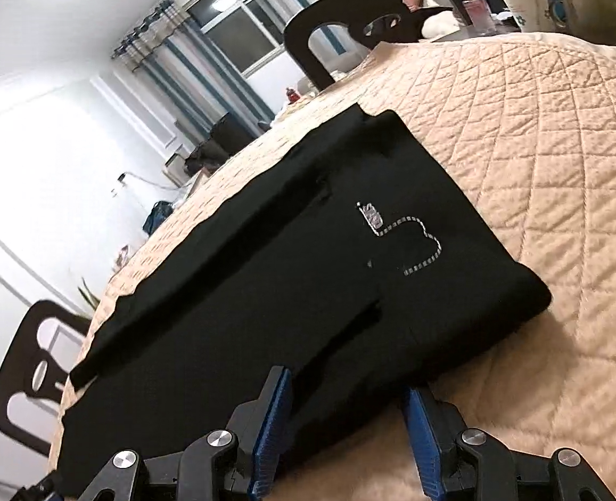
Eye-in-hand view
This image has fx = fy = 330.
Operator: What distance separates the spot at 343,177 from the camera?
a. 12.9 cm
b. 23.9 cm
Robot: b. 23.9 cm
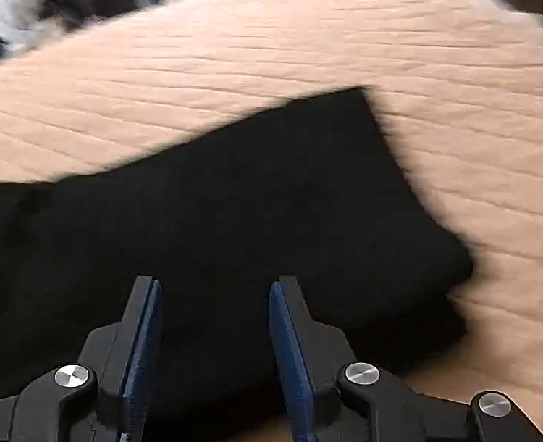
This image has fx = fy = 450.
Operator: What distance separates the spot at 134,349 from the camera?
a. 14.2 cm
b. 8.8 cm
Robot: b. 8.8 cm
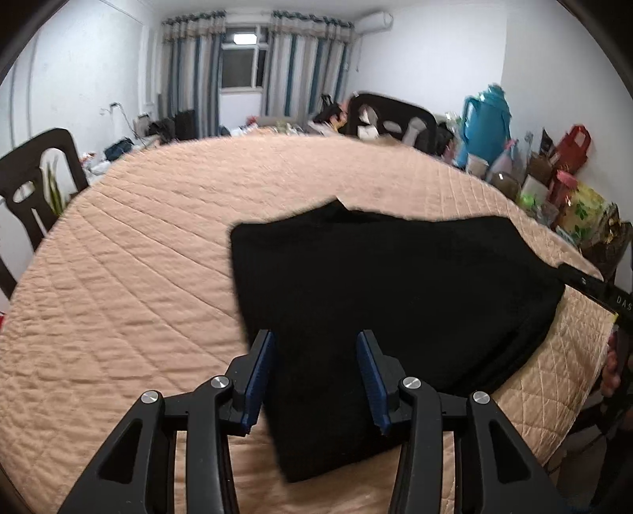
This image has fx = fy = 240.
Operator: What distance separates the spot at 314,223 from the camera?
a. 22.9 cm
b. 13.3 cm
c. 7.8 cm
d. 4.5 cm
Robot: a. 22.9 cm
